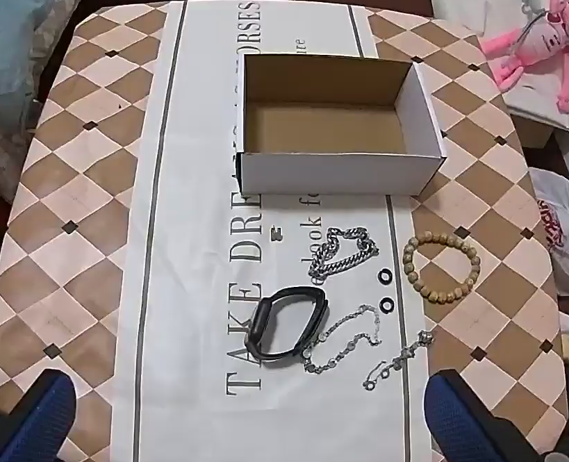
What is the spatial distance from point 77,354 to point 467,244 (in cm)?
37.3

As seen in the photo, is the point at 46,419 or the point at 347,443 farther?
the point at 347,443

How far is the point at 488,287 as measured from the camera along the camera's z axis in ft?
1.246

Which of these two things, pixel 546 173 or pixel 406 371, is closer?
pixel 406 371

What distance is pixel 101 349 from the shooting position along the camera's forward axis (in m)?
0.328

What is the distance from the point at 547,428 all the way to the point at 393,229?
0.256m

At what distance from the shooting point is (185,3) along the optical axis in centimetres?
51.6

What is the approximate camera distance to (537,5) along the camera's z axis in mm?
851

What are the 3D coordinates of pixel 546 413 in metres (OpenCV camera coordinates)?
(0.260, 0.172, 0.332)

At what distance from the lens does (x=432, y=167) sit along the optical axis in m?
0.364

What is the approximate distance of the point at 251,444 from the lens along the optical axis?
12.17 inches

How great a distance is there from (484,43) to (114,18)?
820 millimetres

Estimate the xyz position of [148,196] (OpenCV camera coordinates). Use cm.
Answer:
(-12.9, -3.4, 39.1)

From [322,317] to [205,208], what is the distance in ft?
0.480

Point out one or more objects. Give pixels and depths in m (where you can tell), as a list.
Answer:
- wooden bead bracelet (442, 263)
- thin silver chain (345, 340)
- short silver chain (397, 360)
- open empty cardboard box (338, 124): 0.439 m
- pink plush toy (543, 41): 0.795 m
- black watch band (286, 326)

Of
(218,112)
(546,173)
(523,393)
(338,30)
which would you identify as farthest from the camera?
(546,173)

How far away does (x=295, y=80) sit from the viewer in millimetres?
418

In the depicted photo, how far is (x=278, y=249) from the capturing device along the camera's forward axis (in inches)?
14.93
